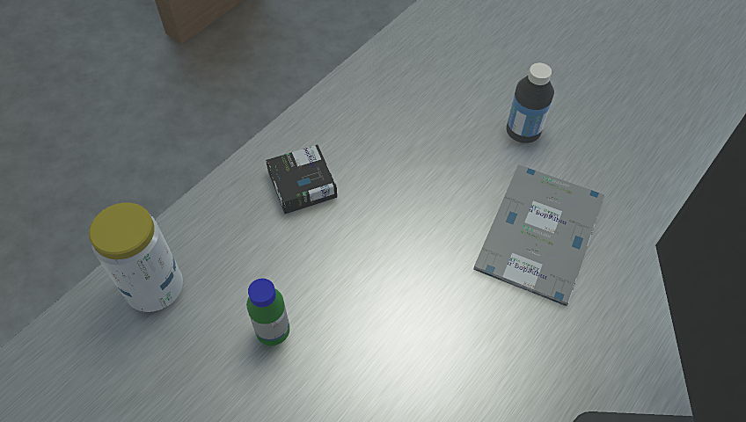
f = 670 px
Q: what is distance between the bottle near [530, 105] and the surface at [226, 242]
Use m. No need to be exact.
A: 0.46 meters
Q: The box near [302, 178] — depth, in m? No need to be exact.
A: 0.94 meters
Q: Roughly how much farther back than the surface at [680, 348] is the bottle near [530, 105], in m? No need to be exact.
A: 0.27 meters
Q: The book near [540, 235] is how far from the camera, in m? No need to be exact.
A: 0.92 meters
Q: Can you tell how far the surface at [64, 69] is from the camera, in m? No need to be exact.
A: 2.14 meters
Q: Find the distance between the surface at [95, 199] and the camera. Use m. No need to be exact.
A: 1.86 meters
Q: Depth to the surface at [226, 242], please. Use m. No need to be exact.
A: 0.92 meters
